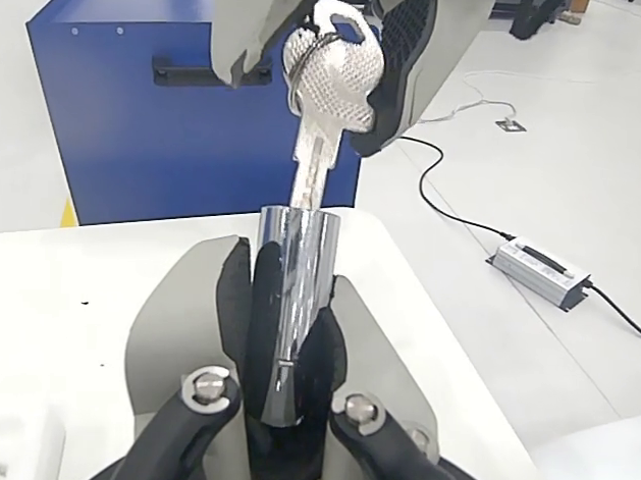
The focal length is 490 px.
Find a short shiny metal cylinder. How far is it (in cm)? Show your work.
Position in the image: (303, 233)
Endpoints: (286, 425), (301, 209)
Apparent size = √((301 − 286)² + (425 − 209)²) = 217 px
Real size ≈ 4.8 cm
Depth = focal length × real size / apparent size = 490 × 4.8 / 217 = 10.8 cm
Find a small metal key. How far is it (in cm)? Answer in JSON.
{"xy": [330, 65], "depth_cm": 10.3}
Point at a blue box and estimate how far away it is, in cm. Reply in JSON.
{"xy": [154, 137], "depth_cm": 61.9}
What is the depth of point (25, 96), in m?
2.390
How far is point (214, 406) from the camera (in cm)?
8.4
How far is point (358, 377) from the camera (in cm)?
9.3
